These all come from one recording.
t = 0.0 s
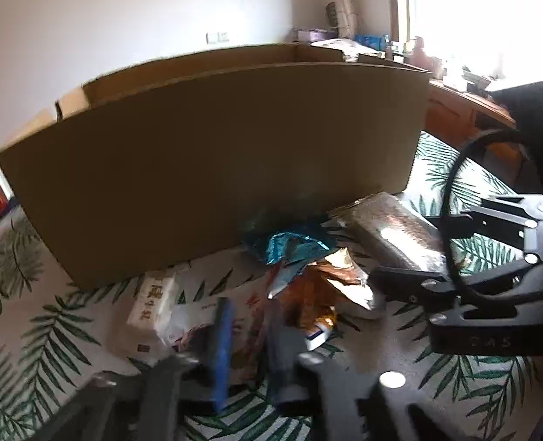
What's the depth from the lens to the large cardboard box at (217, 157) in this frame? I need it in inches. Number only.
5.6
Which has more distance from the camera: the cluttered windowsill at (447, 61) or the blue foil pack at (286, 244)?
cluttered windowsill
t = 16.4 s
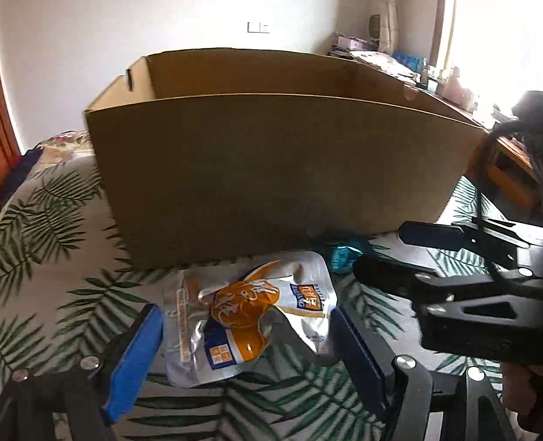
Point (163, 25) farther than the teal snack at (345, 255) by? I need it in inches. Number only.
45.3
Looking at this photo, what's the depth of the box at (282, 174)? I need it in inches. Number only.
6.1
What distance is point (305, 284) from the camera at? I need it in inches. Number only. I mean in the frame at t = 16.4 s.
4.8
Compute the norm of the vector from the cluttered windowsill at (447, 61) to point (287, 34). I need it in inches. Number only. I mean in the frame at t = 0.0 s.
50.7
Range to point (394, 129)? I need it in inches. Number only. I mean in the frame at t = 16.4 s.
6.0
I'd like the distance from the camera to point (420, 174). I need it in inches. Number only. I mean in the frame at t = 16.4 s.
7.6
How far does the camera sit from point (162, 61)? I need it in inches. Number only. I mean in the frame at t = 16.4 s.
10.5
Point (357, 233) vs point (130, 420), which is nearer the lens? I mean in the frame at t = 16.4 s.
point (130, 420)
